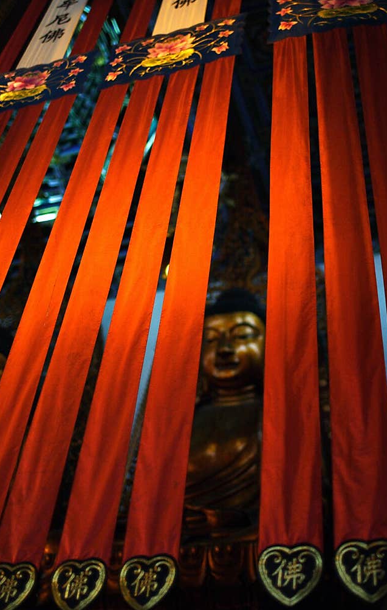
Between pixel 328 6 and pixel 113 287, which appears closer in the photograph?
pixel 328 6

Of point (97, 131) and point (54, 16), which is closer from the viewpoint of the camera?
point (97, 131)

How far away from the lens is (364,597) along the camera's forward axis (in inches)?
67.1

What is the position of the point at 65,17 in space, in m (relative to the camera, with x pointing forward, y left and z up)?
(4.63, 1.00, 2.23)

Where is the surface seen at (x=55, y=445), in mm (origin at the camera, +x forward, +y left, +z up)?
(2401, 536, -548)

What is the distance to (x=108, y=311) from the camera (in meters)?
6.33

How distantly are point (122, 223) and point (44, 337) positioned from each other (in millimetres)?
743

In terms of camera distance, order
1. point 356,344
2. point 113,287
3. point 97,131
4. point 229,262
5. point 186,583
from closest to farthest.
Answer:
1. point 356,344
2. point 186,583
3. point 97,131
4. point 229,262
5. point 113,287

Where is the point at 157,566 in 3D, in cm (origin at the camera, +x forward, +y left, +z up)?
(198, 11, -83)

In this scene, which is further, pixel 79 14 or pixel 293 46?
pixel 79 14

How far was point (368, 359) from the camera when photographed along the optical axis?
7.21 ft

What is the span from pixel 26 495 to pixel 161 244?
127 centimetres

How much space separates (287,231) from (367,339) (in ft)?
2.14

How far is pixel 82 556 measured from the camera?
2069 mm

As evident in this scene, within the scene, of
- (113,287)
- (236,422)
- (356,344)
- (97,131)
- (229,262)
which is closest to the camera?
(356,344)

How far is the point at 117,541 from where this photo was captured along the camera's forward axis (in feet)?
11.5

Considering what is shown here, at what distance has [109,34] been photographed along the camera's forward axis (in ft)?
21.1

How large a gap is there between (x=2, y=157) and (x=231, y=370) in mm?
2239

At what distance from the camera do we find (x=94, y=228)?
10.3 feet

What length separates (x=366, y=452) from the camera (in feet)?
6.56

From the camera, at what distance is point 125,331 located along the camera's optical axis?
104 inches

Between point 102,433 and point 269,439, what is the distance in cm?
65

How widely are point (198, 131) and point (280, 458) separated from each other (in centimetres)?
195
